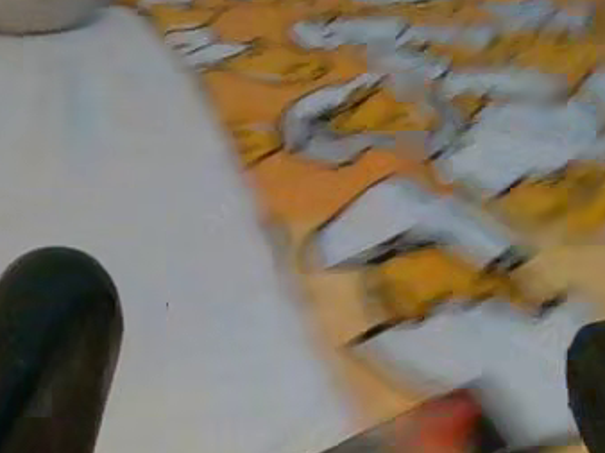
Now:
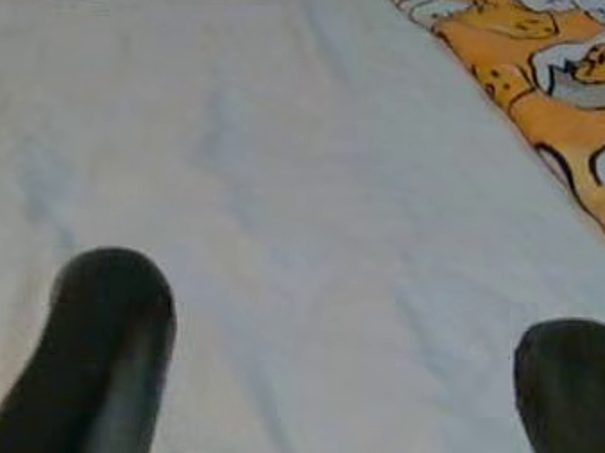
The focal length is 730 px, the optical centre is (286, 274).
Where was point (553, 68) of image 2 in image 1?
[306, 120]
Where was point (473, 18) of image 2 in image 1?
[241, 65]
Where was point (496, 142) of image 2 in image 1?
[223, 221]
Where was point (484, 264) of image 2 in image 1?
[160, 393]
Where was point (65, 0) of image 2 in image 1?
out of view
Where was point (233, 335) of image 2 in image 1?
out of view
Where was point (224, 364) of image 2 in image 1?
out of view
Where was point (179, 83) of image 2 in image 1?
out of view
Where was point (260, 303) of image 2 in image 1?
out of view
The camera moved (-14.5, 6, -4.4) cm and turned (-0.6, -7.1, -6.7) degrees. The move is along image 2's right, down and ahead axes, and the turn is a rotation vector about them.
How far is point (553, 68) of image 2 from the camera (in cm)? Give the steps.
Same point in image 1: (306, 120)
Lens distortion: small
Corrected for the turn = (306, 120) rotated by (0.6, 7.1, 6.7) degrees = (416, 119)
Disparity in x = 416 - 553 = -137 px
Pixels from centre = 416 - 286 = 130 px
Depth = (focal length * move right - pixels from centre * move ahead) / disparity = (730 * (-14.5) - 130 * (-4.4)) / (-137) = (-10585 - (-572)) / (-137) = -10013 / (-137) = 73.1 cm
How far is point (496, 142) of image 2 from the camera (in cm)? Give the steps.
Same point in image 1: (223, 221)
Lens distortion: small
Corrected for the turn = (223, 221) rotated by (0.6, 7.1, 6.7) degrees = (320, 212)
Disparity in x = 320 - 496 = -176 px
Pixels from centre = 320 - 286 = 34 px
Depth = (focal length * move right - pixels from centre * move ahead) / disparity = (730 * (-14.5) - 34 * (-4.4)) / (-176) = (-10585 - (-149.6)) / (-176) = -10435.4 / (-176) = 59.3 cm
